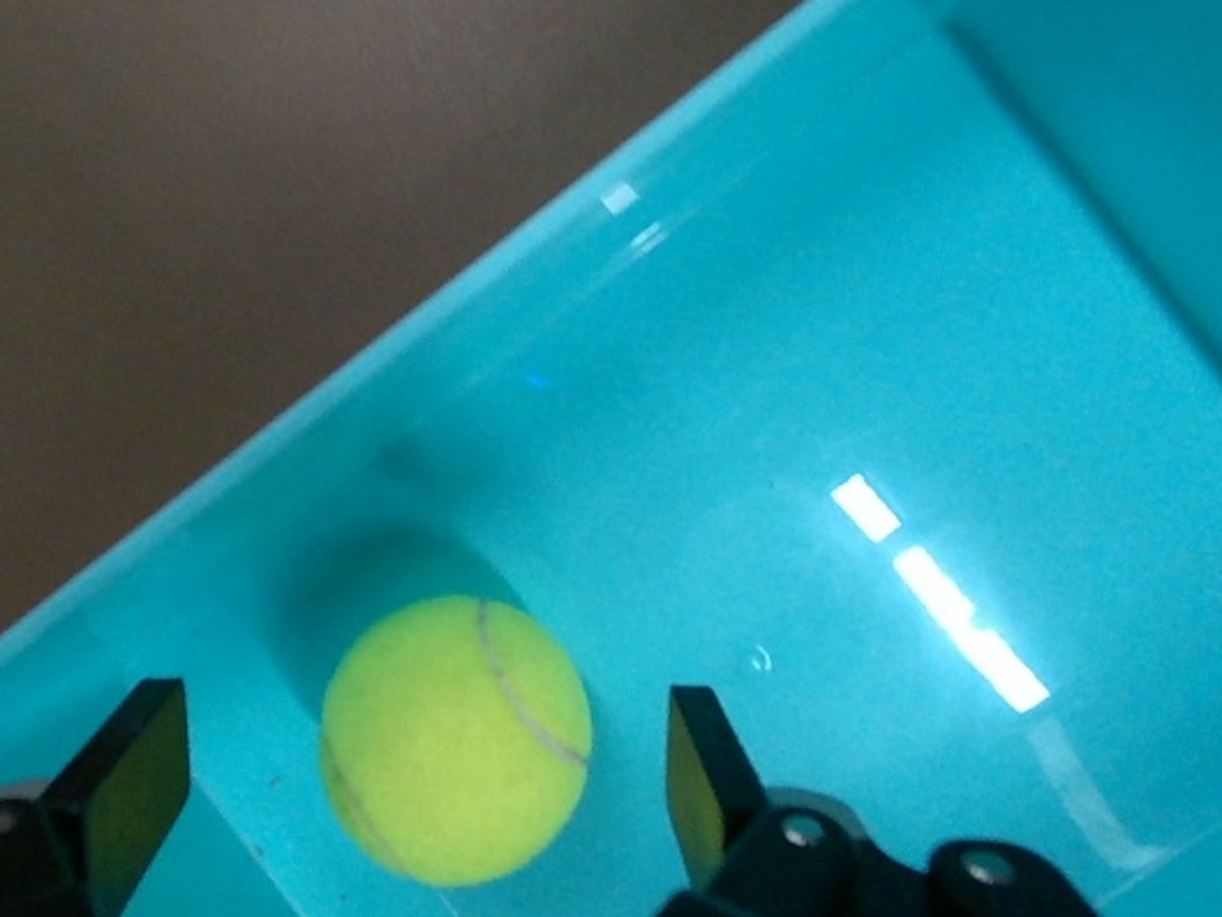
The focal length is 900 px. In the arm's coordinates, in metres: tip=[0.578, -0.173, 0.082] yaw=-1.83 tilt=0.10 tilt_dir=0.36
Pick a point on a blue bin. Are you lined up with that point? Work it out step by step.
Blue bin: pixel (906, 266)
Going straight down, the gripper lands at: (454, 641)
Offset right in the picture: about 0.116 m
Offset up in the picture: about 0.088 m
Picture right, in the arm's axes = (cos(yaw), sin(yaw)) = (cos(-1.83), sin(-1.83)) = (-0.256, -0.967)
Picture up, in the arm's axes = (-sin(yaw), cos(yaw)) = (0.967, -0.256)
Move = offset right * picture right + offset up * picture up = 0.116 * (-0.256, -0.967) + 0.088 * (0.967, -0.256) = (0.055, -0.135) m
Target = tip + move = (0.578, -0.173) + (0.055, -0.135) = (0.633, -0.308) m
Length of the move = sqrt(0.055^2 + (-0.135)^2) = 0.146 m
Lined up (within 0.02 m)? 0.146 >= 0.02, so no
